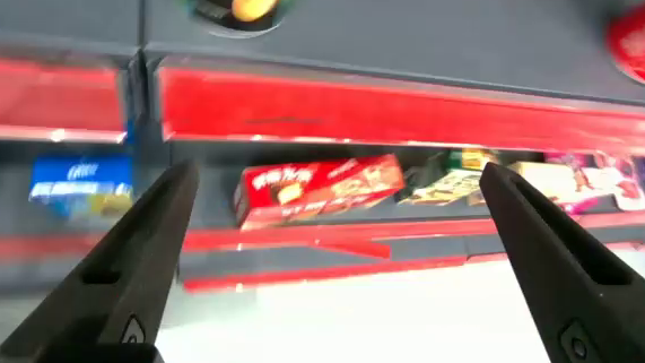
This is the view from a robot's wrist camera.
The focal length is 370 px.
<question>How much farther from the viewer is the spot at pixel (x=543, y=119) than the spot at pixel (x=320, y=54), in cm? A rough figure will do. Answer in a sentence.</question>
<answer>The gap is 6 cm.</answer>
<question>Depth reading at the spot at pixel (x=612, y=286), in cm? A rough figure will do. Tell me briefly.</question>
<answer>Close to 8 cm.</answer>
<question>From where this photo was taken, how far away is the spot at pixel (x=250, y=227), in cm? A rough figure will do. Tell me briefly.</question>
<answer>Around 55 cm.</answer>
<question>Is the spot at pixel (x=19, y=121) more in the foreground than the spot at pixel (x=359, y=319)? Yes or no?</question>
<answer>Yes</answer>
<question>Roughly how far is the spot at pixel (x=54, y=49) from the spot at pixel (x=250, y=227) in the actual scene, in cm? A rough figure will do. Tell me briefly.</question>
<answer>Straight line: 41 cm.</answer>
